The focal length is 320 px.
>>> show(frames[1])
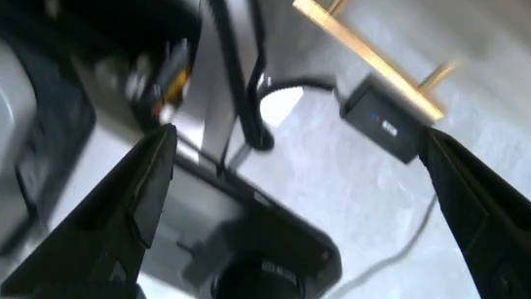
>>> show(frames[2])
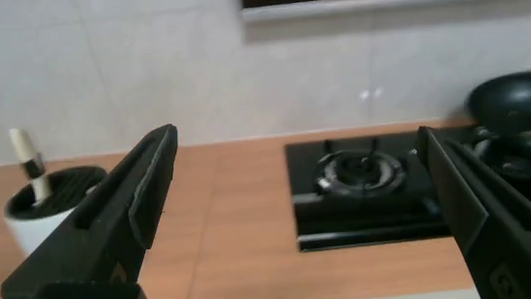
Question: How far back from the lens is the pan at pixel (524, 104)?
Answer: 809 mm

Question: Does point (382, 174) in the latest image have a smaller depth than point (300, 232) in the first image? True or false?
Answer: false

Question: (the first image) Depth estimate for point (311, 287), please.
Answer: 320 mm

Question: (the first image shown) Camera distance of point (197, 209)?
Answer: 308 mm

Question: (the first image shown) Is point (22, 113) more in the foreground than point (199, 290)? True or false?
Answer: true

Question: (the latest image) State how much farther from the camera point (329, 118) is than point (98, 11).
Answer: 176 mm

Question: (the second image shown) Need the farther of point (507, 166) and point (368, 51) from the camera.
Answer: point (368, 51)

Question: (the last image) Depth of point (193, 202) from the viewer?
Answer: 754 mm

